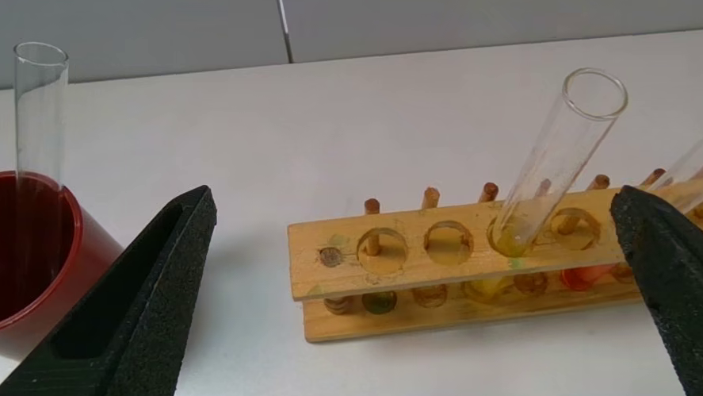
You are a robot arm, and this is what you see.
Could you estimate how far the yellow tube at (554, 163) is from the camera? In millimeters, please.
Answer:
Around 162 millimeters.
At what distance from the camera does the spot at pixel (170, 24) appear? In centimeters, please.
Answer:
Around 36.7 centimeters.
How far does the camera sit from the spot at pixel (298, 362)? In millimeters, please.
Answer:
Around 293 millimeters.
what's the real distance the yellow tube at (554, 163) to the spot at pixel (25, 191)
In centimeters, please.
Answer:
Around 22.6 centimeters.
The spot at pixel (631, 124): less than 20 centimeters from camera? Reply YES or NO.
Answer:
NO.
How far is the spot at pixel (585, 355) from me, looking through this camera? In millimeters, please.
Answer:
Around 287 millimeters.
